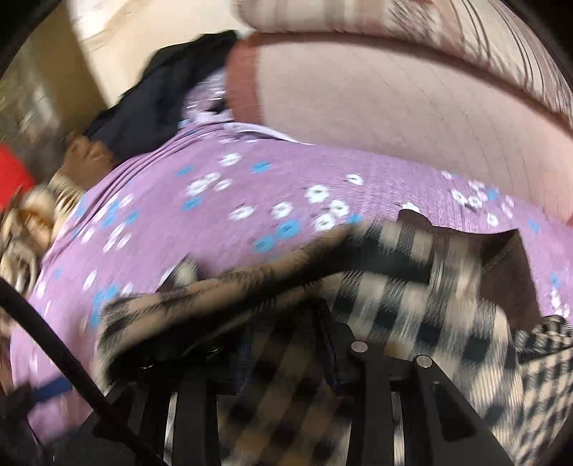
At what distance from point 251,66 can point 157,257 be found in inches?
12.41

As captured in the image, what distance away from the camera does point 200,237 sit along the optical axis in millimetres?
211

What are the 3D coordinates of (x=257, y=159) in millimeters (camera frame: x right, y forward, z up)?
(-35, 281, 118)

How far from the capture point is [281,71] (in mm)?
250

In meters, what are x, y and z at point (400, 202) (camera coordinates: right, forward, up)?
(0.120, 0.200, 0.045)

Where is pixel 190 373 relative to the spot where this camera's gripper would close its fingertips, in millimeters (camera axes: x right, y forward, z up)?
(-34, -65, -9)

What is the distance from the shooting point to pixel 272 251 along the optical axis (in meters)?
0.187

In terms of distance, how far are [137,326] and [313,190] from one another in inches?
7.99

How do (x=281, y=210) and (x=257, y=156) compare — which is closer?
(x=281, y=210)

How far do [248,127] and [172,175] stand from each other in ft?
0.490

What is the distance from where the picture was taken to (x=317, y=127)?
0.959 feet

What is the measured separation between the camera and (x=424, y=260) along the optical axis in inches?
4.90

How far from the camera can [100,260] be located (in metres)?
0.217

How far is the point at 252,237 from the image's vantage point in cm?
19.9

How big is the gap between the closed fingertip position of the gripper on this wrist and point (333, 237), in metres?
0.051

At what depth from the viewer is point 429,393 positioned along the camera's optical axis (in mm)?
48

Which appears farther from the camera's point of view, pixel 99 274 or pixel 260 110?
pixel 260 110

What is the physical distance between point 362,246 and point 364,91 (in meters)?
0.233

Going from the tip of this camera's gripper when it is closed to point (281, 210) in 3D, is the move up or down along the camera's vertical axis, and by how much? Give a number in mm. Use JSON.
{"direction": "up", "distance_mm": 71}

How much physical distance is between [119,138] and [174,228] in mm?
303

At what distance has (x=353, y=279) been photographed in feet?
0.417

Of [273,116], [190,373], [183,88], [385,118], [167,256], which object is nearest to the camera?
[190,373]

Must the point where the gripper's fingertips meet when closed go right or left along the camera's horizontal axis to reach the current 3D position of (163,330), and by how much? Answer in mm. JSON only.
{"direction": "left", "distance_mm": 44}

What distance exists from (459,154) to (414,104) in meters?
0.093

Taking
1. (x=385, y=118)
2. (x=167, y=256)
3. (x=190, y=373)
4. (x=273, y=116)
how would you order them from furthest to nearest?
(x=273, y=116) → (x=385, y=118) → (x=167, y=256) → (x=190, y=373)

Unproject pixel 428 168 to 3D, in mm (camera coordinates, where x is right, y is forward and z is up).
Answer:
(196, 235, 105)

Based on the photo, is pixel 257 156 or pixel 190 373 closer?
pixel 190 373
